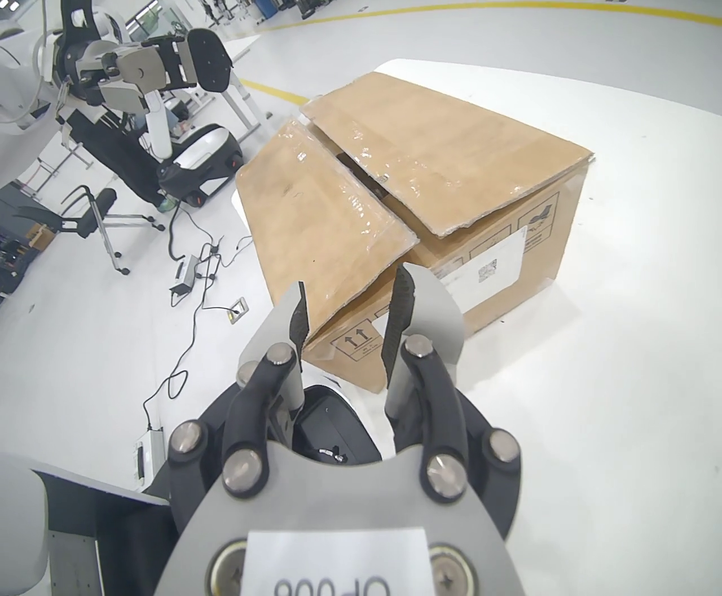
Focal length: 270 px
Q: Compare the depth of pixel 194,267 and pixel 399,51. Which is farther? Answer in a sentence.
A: The more distant is pixel 399,51.
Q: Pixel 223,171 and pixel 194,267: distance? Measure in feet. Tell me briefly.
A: Best guess: 2.7 ft.
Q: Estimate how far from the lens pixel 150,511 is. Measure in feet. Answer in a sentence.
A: I'd say 1.6 ft.
